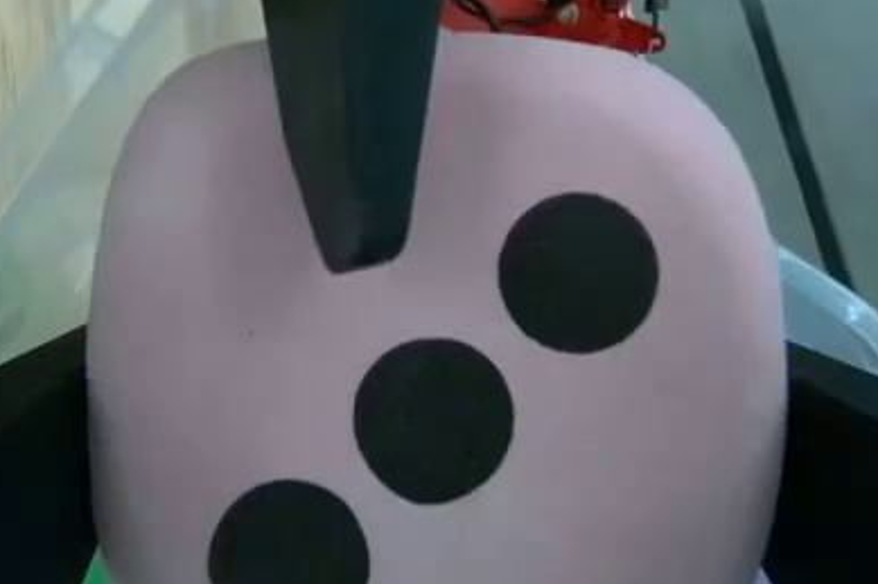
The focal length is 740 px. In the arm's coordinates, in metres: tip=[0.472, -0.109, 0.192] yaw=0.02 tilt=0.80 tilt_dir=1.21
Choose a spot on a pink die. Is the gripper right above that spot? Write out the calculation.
Pink die: pixel (452, 431)
Going straight down, the gripper lands at: (416, 335)
Gap right in the image ≈ -0.011 m, ignoring height (the point only appears right of the landing spot because of the viewpoint)
Gap up in the image ≈ -0.017 m
Image right, in the arm's axes = (cos(yaw), sin(yaw)) = (cos(0.02), sin(0.02)) = (1.000, 0.020)
Image up, in the arm's axes = (-sin(yaw), cos(yaw)) = (-0.020, 1.000)
Move = gap right * image right + gap up * image up = -0.011 * (1.000, 0.020) + (-0.017) * (-0.020, 1.000) = (-0.011, -0.017) m
New position = tip + move = (0.472, -0.109) + (-0.011, -0.017) = (0.461, -0.126) m
Length of the move = sqrt((-0.011)^2 + (-0.017)^2) = 0.02025 m
Lined up (within 0.02 m)? 0.02025 >= 0.02, so no
